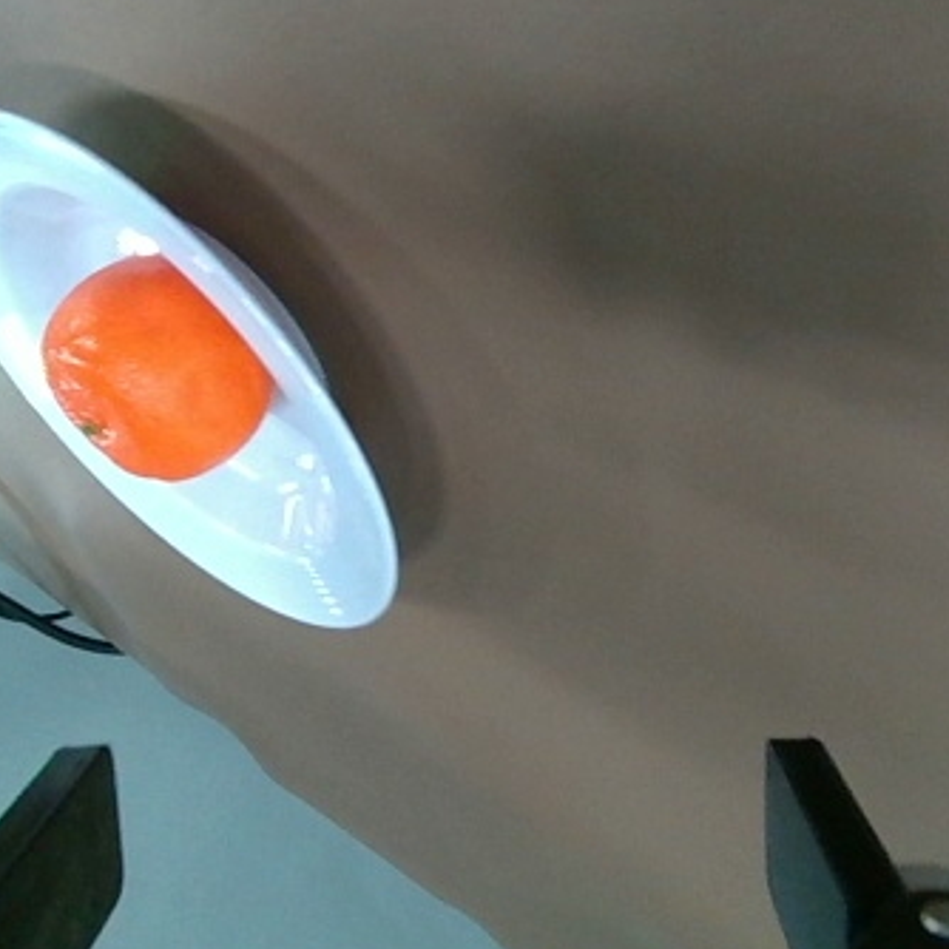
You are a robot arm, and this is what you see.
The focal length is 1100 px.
Q: Say someone nudges the plate at <29, 211> straight away from the middle of the picture. Would it slide right or left?
A: Left
Q: To centre the orange at <149, 367> by extending the frame, which side should I extend, right or left?
A: Left
